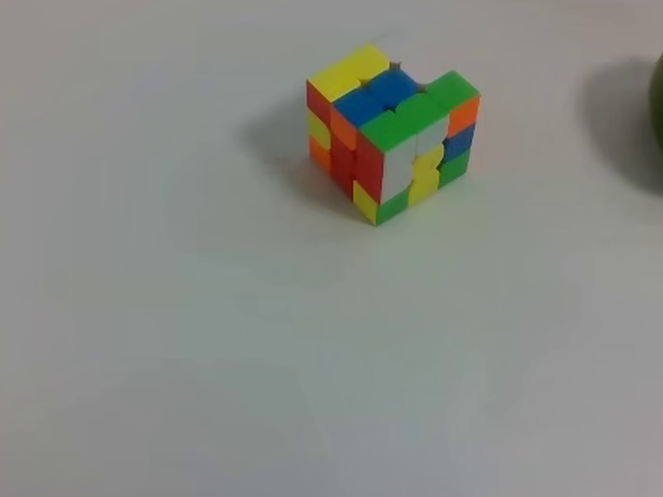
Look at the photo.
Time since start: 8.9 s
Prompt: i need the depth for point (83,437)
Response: 11.9 inches

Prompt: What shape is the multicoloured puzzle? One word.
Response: Cube

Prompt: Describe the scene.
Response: A scrambled multicoloured puzzle cube with a piece missing from its top layer sits on a plain, pale surface. Part of a green object shows at the right edge, and much of the surface is empty.

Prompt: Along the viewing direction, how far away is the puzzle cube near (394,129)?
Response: 12.1 inches

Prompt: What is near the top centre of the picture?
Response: A scrambled puzzle cube

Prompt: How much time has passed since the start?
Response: 8.9 seconds have passed since the start.

